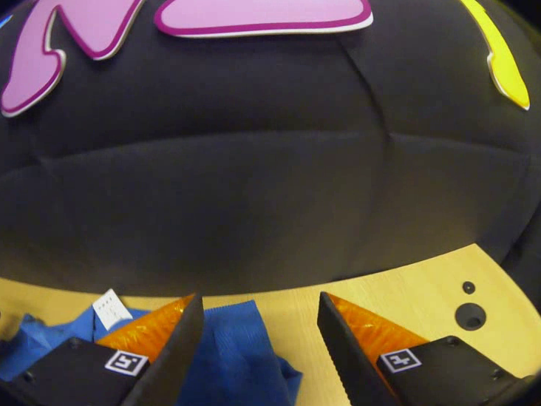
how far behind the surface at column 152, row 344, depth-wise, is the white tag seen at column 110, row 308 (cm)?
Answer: 19.4
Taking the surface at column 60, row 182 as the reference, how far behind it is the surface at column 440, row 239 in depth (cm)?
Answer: 15.5
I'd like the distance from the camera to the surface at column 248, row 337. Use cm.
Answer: 25.3
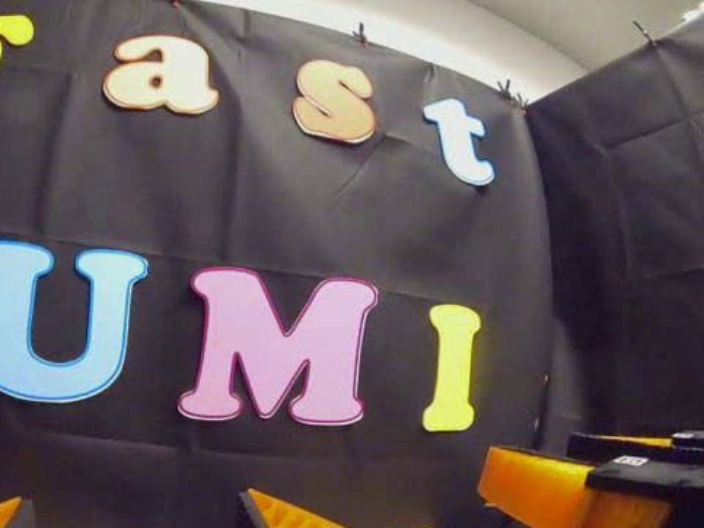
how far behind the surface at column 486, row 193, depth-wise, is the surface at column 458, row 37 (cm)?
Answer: 30.0
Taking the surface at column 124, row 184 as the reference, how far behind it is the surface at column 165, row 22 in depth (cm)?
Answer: 15.9
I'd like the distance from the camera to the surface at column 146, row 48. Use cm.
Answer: 91.1
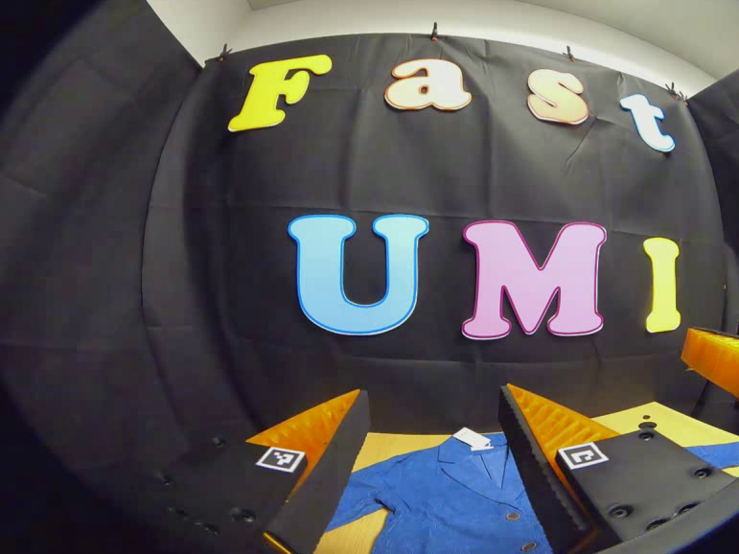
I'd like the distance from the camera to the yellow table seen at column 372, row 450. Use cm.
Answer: 67.9
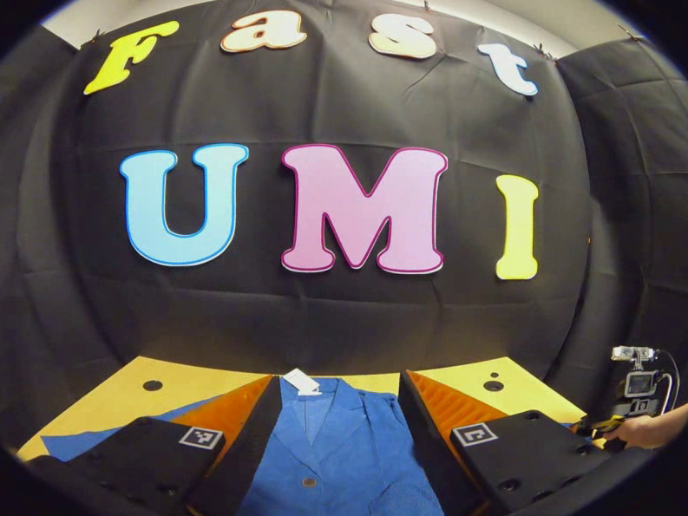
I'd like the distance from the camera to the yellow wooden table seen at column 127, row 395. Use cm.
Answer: 45.0
